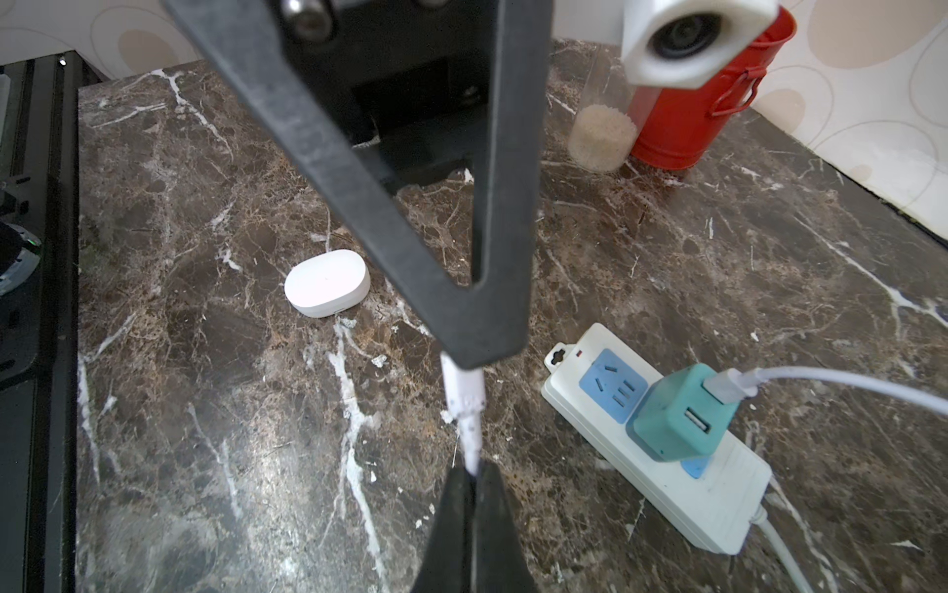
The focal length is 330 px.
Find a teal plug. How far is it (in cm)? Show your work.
Location: (679, 423)
Edges: (656, 459), (714, 370)
Size in the image = sqrt((714 - 656)^2 + (459 - 370)^2) = 106 px
Physical size: about 5.5 cm
Depth = focal length * physical size / size in the image = 330 * 5.5 / 106 = 17.1 cm
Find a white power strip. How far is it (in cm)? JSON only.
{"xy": [709, 505], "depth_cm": 18.7}
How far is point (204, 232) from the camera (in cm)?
29.2
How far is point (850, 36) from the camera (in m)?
0.362
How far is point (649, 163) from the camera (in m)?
0.354
